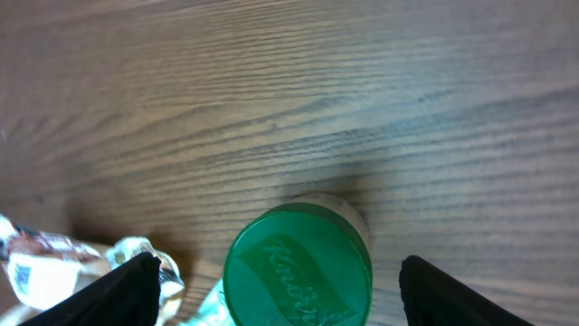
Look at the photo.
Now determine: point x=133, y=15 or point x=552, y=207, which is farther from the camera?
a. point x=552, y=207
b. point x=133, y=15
b
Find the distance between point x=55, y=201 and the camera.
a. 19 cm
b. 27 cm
b
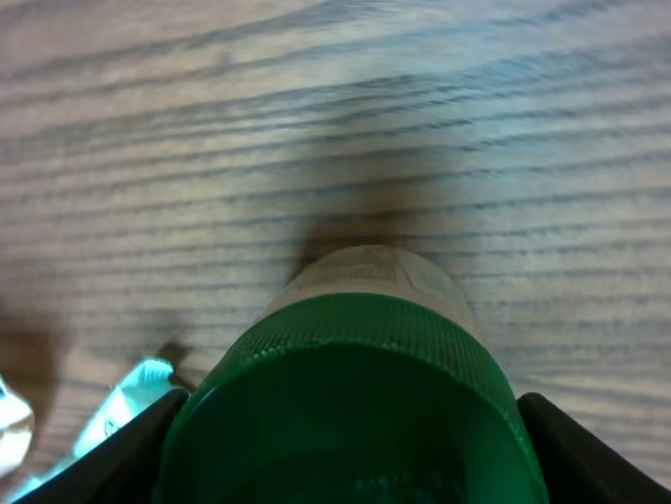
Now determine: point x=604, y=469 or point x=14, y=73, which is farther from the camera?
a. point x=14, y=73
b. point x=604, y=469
a
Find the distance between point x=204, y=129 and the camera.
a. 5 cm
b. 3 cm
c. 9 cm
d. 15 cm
d
